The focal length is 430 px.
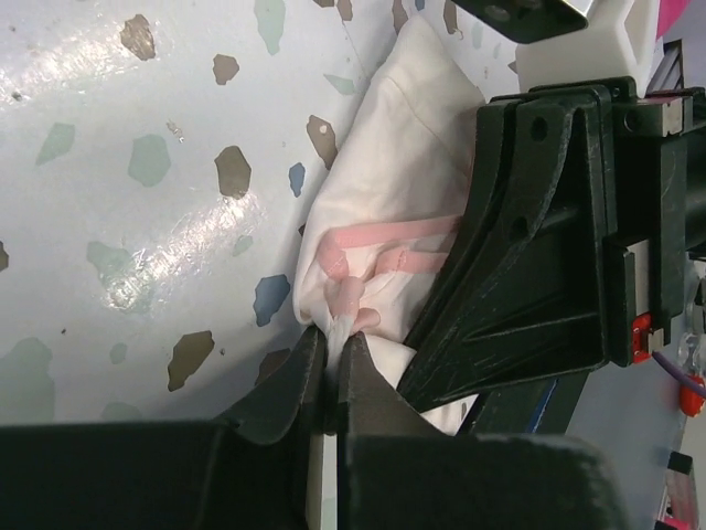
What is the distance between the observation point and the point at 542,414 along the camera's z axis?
0.983 ft

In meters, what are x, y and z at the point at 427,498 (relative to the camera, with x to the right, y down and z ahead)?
(0.005, 0.016, 0.030)

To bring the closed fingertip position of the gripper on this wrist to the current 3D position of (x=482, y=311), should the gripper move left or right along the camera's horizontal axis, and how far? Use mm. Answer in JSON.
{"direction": "right", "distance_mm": 53}

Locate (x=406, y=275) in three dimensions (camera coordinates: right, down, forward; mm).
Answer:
(18, 3, 169)

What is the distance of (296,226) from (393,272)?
4.1 centimetres

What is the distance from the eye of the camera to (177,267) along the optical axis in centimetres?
12.2

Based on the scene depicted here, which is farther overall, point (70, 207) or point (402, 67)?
point (402, 67)

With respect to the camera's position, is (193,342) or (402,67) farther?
(402,67)

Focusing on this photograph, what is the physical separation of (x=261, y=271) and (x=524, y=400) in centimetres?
21.6

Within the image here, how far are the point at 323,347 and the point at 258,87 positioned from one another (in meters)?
0.085

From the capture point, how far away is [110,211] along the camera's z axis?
0.110 meters

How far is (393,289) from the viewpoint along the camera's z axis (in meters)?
0.167

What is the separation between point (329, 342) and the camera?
0.435 ft

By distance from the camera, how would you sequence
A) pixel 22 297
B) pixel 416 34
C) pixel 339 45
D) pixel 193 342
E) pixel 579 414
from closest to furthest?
pixel 22 297 < pixel 193 342 < pixel 339 45 < pixel 416 34 < pixel 579 414

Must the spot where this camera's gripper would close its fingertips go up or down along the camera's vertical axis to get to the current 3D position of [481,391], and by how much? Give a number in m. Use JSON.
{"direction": "down", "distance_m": 0.023}

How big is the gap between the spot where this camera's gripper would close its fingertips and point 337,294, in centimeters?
1.6

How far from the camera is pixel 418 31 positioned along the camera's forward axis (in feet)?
0.595

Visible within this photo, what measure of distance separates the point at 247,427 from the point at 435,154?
0.154m

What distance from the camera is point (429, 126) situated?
0.623 ft

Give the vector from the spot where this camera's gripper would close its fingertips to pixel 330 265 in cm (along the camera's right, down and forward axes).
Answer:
(-0.2, -2.5, 0.0)

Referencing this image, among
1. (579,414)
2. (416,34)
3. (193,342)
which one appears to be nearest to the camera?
(193,342)

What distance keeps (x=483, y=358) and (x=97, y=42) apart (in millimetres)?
157

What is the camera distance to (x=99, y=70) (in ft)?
0.349

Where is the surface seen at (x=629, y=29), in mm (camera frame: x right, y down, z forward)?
(86, -76, 136)

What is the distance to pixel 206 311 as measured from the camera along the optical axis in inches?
5.09

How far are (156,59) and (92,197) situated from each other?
0.042m

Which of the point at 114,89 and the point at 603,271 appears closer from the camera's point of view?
the point at 114,89
